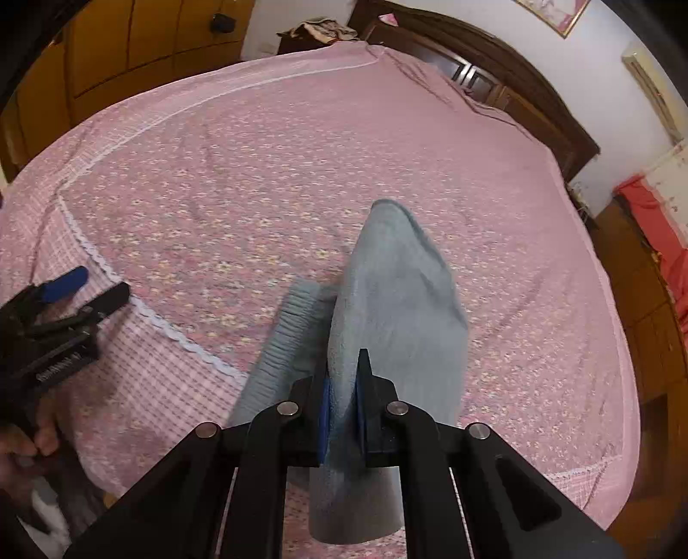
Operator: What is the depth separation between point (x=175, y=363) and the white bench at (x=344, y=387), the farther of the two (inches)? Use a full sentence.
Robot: I don't see any white bench in this image.
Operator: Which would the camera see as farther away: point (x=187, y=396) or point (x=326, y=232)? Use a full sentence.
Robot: Between point (x=187, y=396) and point (x=326, y=232), the one lying at greater depth is point (x=326, y=232).
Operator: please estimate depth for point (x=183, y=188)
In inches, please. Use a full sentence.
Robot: Point (x=183, y=188) has a depth from the camera of 10.2 inches.
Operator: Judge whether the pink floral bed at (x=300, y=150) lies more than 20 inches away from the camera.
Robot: No.
